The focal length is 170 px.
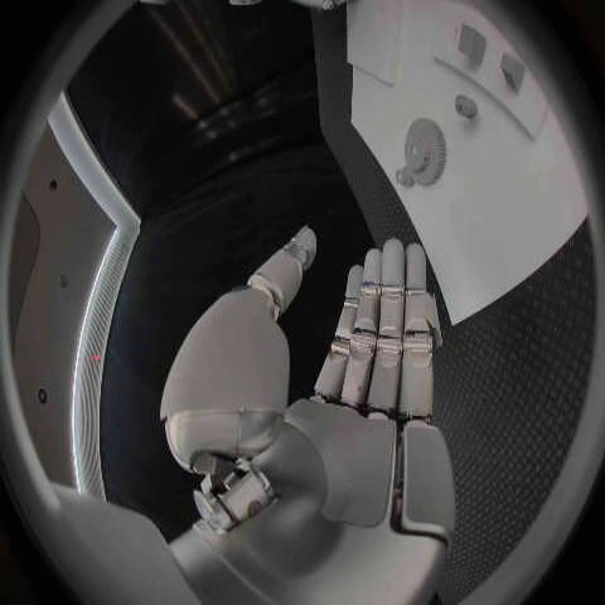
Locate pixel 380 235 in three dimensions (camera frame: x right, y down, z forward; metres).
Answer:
(0.139, -0.102, 0.296)

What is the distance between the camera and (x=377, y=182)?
0.836 ft

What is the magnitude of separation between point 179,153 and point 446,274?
1457 millimetres

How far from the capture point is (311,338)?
644 millimetres

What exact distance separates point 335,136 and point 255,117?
2.307 feet

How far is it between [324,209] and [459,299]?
27.97 inches

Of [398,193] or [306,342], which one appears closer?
[398,193]

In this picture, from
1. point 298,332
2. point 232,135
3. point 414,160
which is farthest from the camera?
point 232,135

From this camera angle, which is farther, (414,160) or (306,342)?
(306,342)

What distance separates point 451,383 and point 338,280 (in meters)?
0.529

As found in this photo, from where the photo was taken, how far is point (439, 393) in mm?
191

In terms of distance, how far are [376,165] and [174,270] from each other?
44.83 inches

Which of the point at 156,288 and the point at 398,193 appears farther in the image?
the point at 156,288

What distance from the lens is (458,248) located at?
0.128m

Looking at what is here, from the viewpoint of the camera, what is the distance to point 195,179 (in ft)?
3.302

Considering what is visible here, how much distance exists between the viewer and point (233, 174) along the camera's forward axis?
0.981m

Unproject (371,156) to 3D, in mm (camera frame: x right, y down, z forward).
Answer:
(114, -203, 248)

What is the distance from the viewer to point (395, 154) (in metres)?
0.184

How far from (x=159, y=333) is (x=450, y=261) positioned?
1217mm

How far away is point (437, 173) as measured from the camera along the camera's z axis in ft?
0.400

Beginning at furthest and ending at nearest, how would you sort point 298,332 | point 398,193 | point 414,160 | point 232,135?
point 232,135 > point 298,332 > point 398,193 > point 414,160

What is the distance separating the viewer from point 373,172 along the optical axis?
25.6 cm

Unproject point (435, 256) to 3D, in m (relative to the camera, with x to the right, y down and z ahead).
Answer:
(0.150, -0.043, 0.164)
